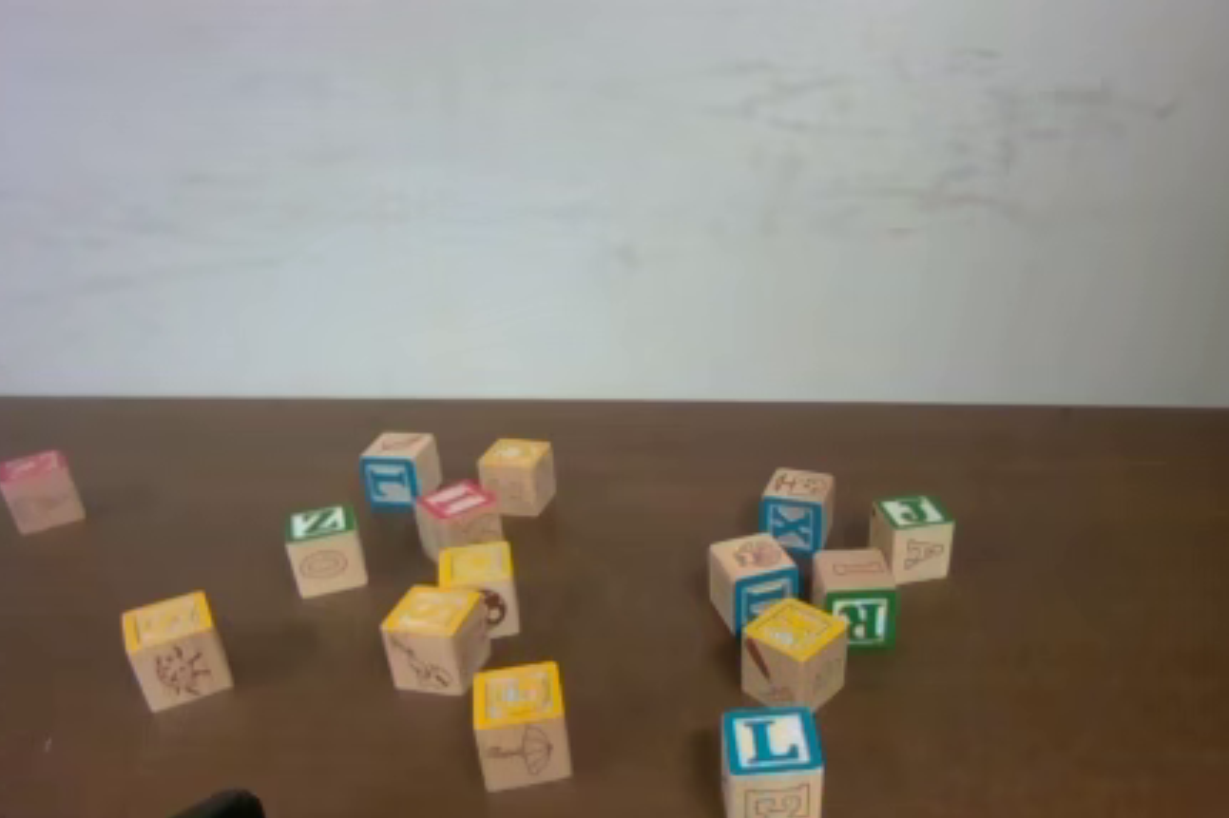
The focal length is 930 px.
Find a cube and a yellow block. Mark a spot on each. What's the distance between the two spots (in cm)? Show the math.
Cube: at (169, 628), depth ≈ 36.8 cm
Yellow block: at (517, 694), depth ≈ 32.9 cm
Gap in the image plane ≈ 15.0 cm
Depth gap = 36.8 - 32.9 = 3.9 cm
Straight-line distance = √(gap in the image plane² + depth gap²) = √(15.0² + 3.9²) = 15.5 cm
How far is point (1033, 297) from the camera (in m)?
0.591
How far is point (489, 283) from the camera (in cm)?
60.5
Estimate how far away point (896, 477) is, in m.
0.539
